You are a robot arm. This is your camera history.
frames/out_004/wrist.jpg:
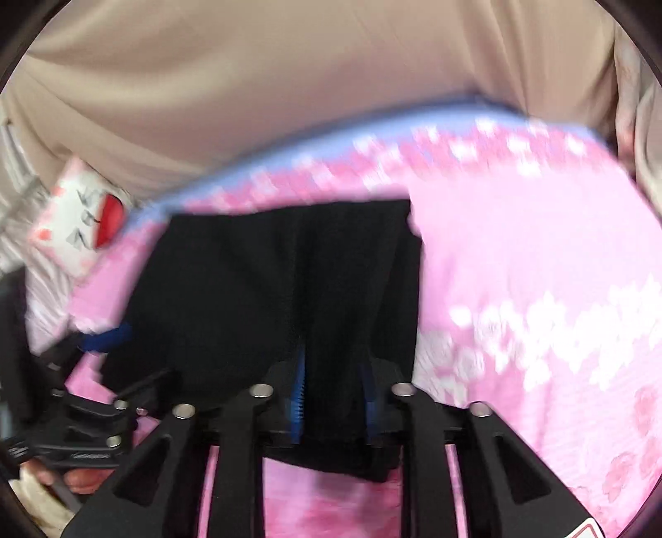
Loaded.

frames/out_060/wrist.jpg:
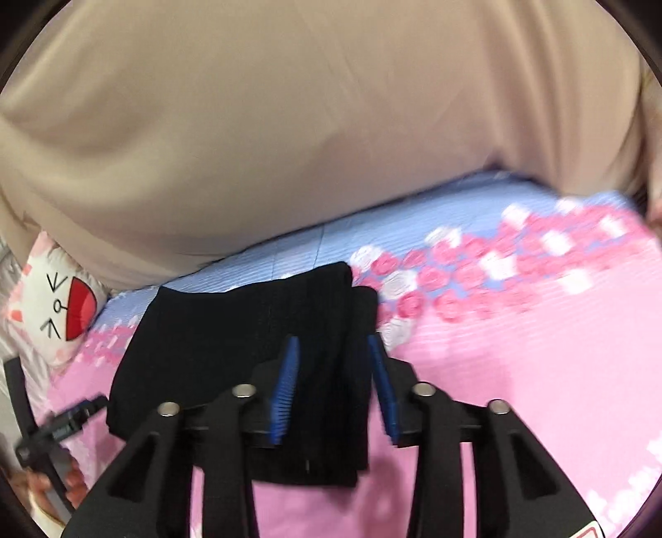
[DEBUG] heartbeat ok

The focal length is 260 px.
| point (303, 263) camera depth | 13.4 in |
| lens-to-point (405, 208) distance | 13.1 in |
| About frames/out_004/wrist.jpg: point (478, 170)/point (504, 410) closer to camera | point (504, 410) |
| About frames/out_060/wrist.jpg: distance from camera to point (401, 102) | 7.8 in |
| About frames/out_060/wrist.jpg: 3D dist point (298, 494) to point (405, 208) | 13.5 in |
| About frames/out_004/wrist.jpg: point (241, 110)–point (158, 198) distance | 18.7 in |
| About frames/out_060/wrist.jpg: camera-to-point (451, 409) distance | 2.6 in |
